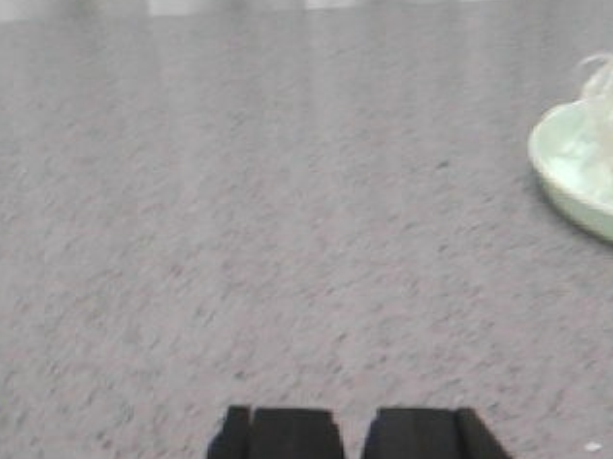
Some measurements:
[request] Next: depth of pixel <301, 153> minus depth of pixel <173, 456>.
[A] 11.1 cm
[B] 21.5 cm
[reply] B
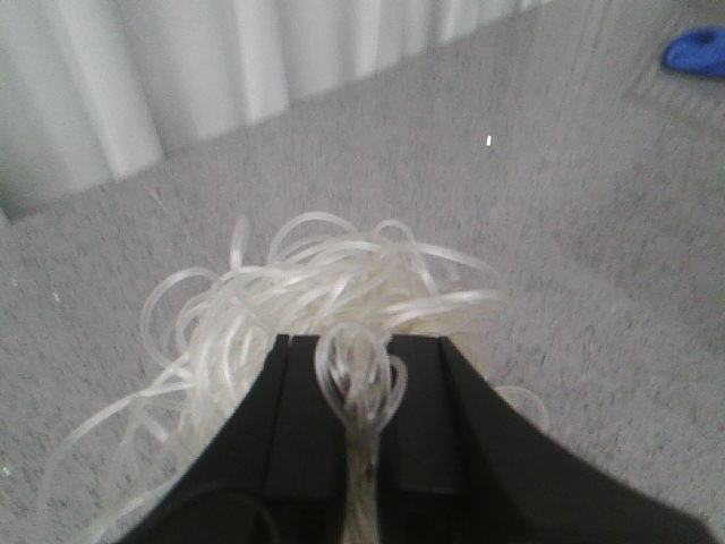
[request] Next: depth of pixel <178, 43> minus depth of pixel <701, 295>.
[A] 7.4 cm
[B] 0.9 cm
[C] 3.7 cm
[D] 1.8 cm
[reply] A
